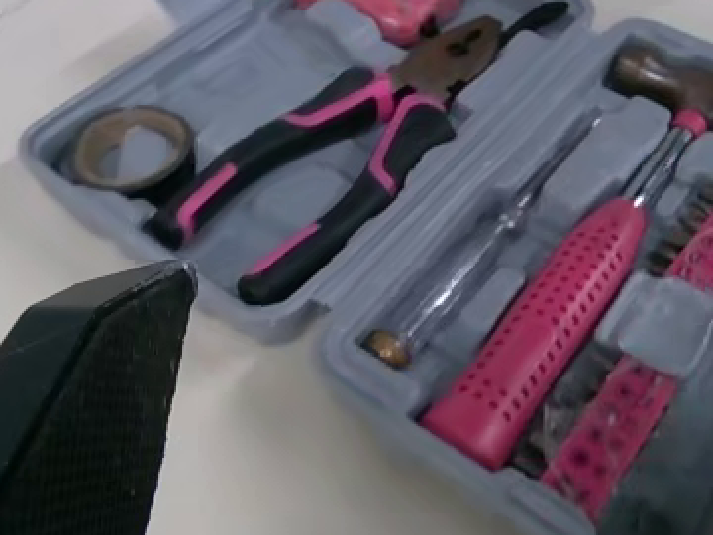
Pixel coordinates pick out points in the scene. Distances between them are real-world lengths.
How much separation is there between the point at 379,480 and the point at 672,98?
0.575ft

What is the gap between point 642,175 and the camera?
0.259m

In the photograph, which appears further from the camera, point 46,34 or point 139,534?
point 46,34

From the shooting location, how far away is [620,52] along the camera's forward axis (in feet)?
0.960

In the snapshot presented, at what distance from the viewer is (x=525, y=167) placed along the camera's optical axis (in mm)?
257

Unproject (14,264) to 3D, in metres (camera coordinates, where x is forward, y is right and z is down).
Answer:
(0.253, -0.109, -0.001)

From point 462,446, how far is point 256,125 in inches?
5.40

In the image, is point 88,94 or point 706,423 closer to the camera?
point 706,423

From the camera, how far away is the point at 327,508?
207 mm

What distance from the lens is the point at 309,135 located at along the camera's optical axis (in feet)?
0.879

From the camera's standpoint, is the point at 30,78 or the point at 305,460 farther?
the point at 30,78

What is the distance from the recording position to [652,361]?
212 mm

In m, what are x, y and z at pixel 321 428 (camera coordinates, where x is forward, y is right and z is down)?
(0.219, -0.010, 0.044)

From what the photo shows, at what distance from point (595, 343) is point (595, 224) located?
0.040 metres

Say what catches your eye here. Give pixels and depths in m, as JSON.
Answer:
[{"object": "slim screwdriver", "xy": [488, 256], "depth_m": 0.243}]

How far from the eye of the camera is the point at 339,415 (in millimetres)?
222

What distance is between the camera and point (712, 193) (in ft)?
0.831
